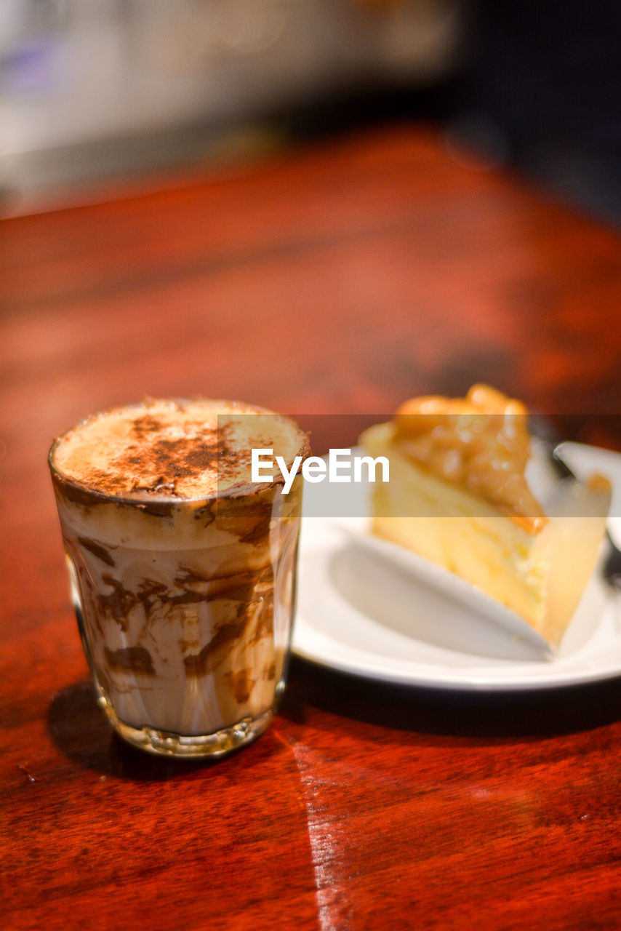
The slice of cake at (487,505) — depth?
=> Maybe 52.4 centimeters.
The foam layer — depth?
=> Maybe 44.1 centimeters.
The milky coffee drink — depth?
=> Maybe 41.9 centimeters.
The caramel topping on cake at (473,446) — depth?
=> Maybe 53.2 centimeters.
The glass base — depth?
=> Maybe 44.0 centimeters.
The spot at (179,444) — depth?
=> Maybe 44.4 centimeters.
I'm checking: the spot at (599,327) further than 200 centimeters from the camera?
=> no
